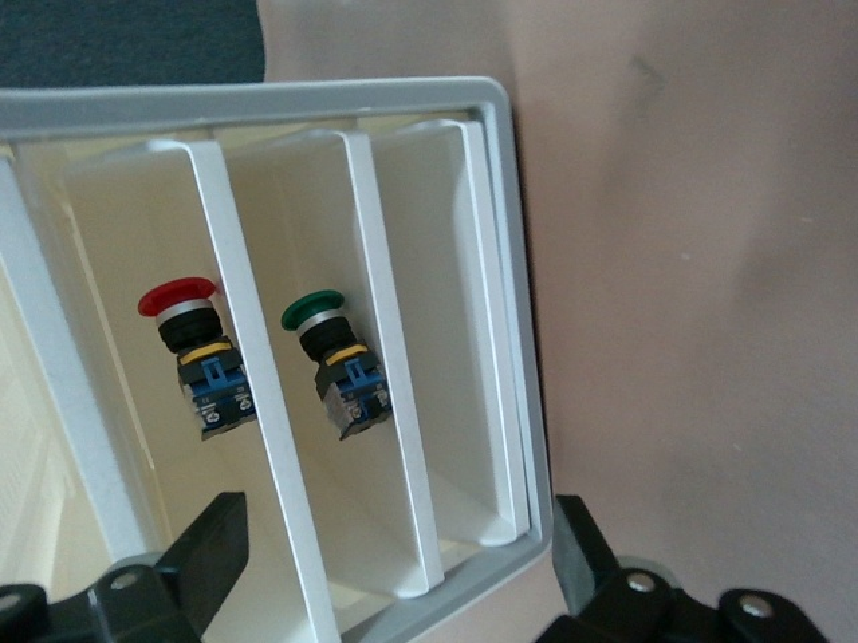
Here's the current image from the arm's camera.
(1) If a tape measure were stretched from the red button at 196,352 to the green-capped button at 337,363, which way would it unroll in the image, left or right?
(a) left
(b) right
Solution: b
(2) If I slice the image with a vertical cut through the gripper, which piece, right or left, would contain the green-capped button at 337,363?
(a) left
(b) right
Solution: a
